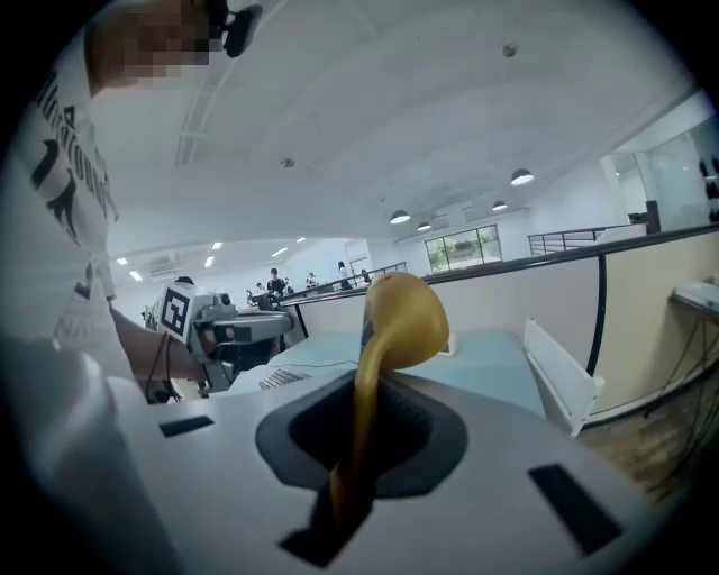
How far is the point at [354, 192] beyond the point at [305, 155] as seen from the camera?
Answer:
175 cm.
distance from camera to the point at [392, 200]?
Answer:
524 cm.
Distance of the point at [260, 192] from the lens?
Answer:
256 cm.
